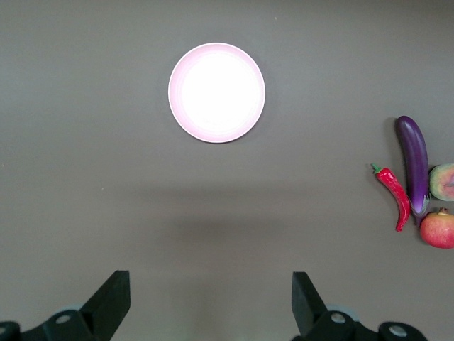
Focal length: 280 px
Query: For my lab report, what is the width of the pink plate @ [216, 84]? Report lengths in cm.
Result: approximately 19.8 cm
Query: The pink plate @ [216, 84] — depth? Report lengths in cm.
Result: approximately 57.1 cm
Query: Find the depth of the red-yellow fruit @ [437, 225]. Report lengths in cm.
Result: approximately 57.3 cm
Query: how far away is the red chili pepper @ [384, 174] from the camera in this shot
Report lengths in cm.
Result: approximately 59.0 cm
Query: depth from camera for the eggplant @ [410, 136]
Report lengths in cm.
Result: approximately 56.4 cm
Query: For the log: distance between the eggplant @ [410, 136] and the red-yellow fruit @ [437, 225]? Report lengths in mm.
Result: approximately 196 mm
